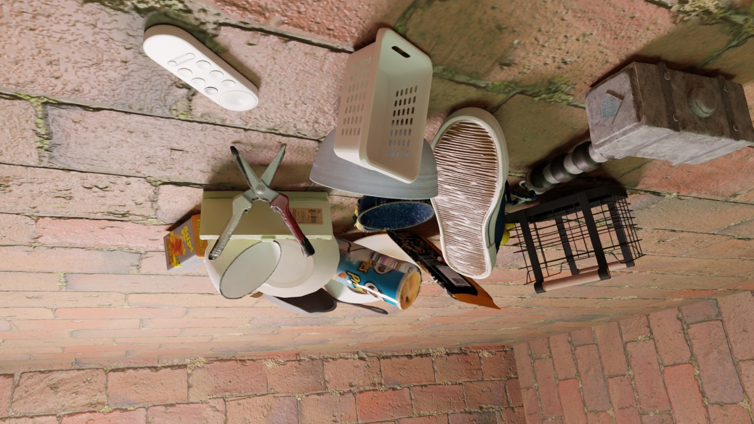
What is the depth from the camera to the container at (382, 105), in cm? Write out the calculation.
Opposite edges: (393, 29), (371, 170)
Real size across the view: about 13.5 cm
Size in the image = sqrt((393 - 371)^2 + (170 - 29)^2) = 143 px
Focal length: about 540 px
Depth = focal length * real size / size in the image = 540 * 13.5 / 143 = 51.0 cm
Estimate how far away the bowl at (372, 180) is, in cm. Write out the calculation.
Opposite edges: (313, 158), (437, 172)
Real size across the view: about 14.1 cm
Size in the image = sqrt((437 - 313)^2 + (172 - 158)^2) = 125 px
Depth = focal length * real size / size in the image = 540 * 14.1 / 125 = 60.9 cm
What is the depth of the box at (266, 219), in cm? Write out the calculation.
Opposite edges: (200, 215), (330, 215)
Real size across the view: about 19.3 cm
Size in the image = 330 - 200 = 130 px
Depth = focal length * real size / size in the image = 540 * 19.3 / 130 = 80.2 cm
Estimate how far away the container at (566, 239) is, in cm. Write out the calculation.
Opposite edges: (515, 252), (634, 221)
Real size across the view: about 20.2 cm
Size in the image = sqrt((634 - 515)^2 + (252 - 221)^2) = 123 px
Depth = focal length * real size / size in the image = 540 * 20.2 / 123 = 88.7 cm
